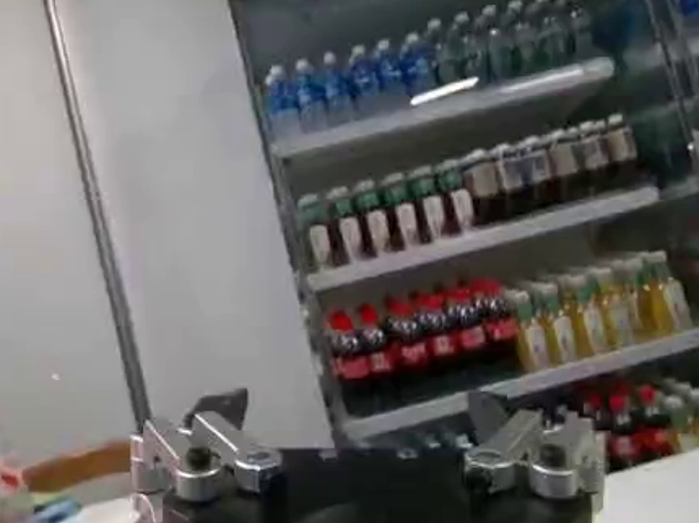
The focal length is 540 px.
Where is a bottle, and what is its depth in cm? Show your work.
Pixel: (280, 95)
Opposite edges: (275, 65), (287, 137)
Apparent span = sqrt((287 - 275)^2 + (137 - 65)^2) = 73 px
Real span ≈ 18.1 cm
Distance from the camera = focal length * real span / apparent span = 540 * 18.1 / 73 = 133.9 cm
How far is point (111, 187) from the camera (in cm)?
185.7
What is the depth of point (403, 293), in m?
1.59
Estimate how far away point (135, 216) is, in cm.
185.4
